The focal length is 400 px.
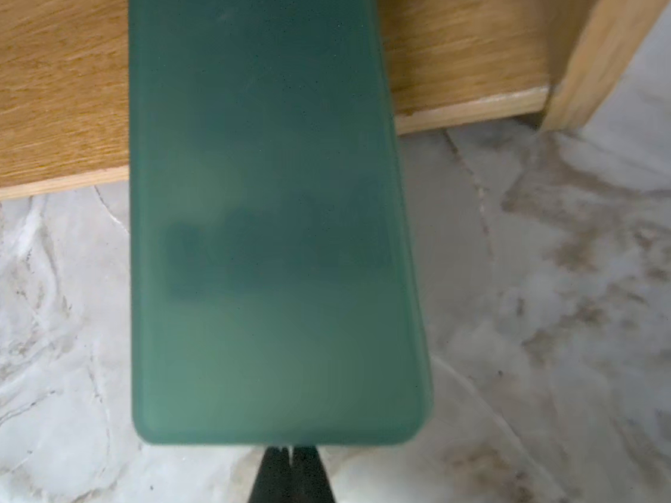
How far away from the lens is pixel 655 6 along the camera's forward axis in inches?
2.79

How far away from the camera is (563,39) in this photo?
0.089m

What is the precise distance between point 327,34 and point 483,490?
0.115 metres

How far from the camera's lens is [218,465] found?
13.4 cm

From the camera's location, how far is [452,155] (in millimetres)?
126

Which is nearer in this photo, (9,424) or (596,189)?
(596,189)

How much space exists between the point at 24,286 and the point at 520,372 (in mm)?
203

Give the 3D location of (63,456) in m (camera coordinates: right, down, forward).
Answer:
(-0.110, 0.077, 0.154)

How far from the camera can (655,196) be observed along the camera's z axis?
11.1 cm

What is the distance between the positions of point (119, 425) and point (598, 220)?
17.0cm

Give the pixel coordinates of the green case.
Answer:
(275, 192)

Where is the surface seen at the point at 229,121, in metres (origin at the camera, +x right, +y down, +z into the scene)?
(-0.026, -0.029, 0.094)

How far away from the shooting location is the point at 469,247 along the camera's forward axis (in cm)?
12.2

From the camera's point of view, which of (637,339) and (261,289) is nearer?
(261,289)

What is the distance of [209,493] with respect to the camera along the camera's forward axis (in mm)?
133

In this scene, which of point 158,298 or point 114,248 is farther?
point 114,248

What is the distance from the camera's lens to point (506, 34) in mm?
105

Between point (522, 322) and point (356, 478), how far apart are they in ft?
0.206
